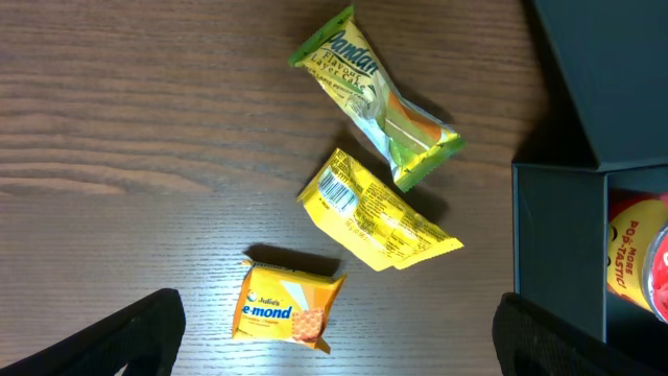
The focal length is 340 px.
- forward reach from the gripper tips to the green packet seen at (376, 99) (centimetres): 14.7
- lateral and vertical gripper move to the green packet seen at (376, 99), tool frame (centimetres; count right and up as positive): (2.6, 2.8)
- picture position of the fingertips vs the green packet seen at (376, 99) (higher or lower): lower
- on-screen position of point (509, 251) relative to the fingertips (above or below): above
